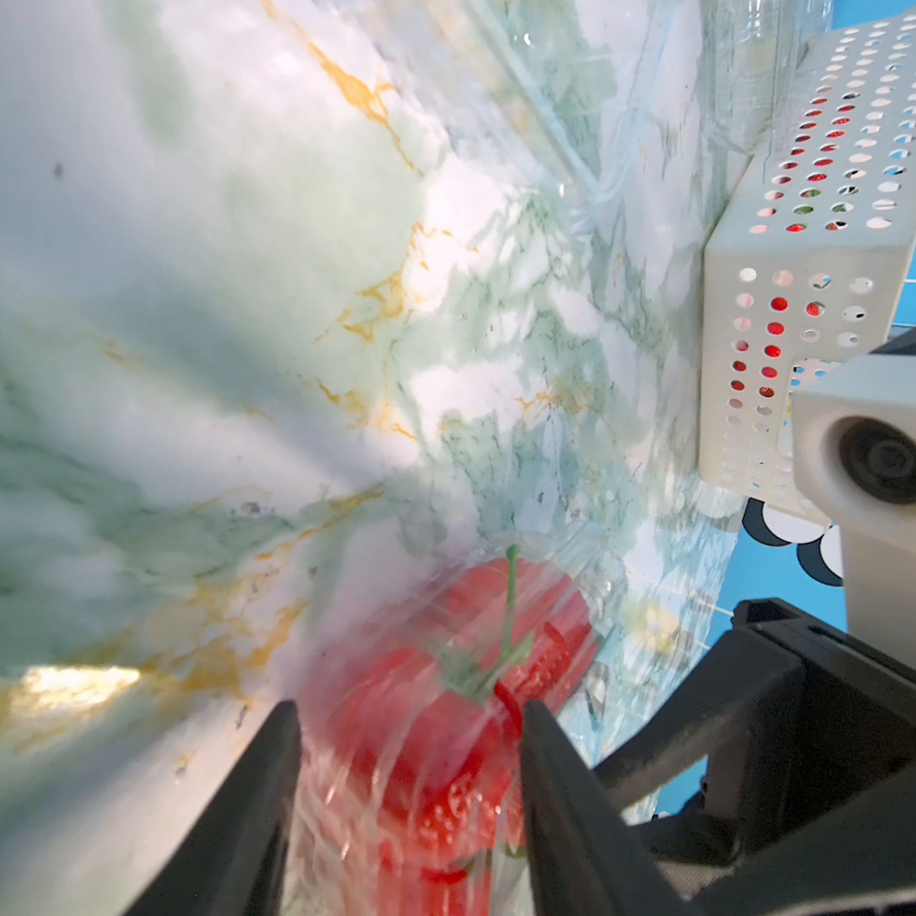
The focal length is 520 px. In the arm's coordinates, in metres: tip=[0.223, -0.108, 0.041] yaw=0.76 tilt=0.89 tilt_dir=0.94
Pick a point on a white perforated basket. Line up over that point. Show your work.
White perforated basket: at (811, 246)
Spot straight below the gripper: (294, 654)
Offset right in the picture ≈ 0.256 m
Offset up in the picture ≈ 0.077 m
Picture right, in the arm's axes = (cos(yaw), sin(yaw)) = (cos(0.76), sin(0.76)) = (0.725, 0.689)
Picture up, in the arm's axes = (-sin(yaw), cos(yaw)) = (-0.689, 0.725)
Move = offset right × picture right + offset up × picture up = 0.256 × (0.725, 0.689) + 0.077 × (-0.689, 0.725) = (0.133, 0.232) m
Goal = tip + move = (0.223, -0.108) + (0.133, 0.232) = (0.356, 0.124) m
Length of the move = √(0.133² + 0.232²) = 0.267 m
Lined up before the move (within 0.02 m)? 0.267 ≥ 0.02, so no
